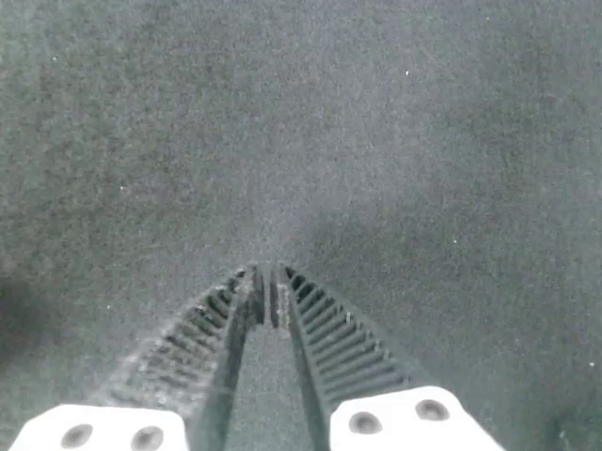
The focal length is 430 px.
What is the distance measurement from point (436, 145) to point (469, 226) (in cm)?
3.8

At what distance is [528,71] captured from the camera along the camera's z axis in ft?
0.632

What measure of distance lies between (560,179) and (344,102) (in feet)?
0.332

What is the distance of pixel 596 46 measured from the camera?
0.640 ft

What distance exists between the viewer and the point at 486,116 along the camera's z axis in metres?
0.190

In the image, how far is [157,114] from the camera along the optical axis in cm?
18.1

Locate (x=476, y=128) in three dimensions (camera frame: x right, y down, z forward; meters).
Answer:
(0.080, -0.040, 0.189)

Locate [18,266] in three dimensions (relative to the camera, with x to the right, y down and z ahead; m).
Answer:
(-0.112, 0.019, 0.173)

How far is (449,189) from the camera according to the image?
18.6 centimetres

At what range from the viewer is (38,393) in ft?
0.544

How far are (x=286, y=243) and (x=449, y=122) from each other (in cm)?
8.9

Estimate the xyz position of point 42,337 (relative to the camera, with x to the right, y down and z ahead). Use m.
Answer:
(-0.101, 0.048, 0.172)

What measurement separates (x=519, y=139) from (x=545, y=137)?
1.2 cm

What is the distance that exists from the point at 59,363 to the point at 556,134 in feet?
0.761

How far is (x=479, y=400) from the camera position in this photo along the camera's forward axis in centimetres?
17.8

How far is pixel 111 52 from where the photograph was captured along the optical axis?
0.182 metres

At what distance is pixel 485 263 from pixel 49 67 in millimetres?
203

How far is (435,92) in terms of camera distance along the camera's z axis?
0.614ft
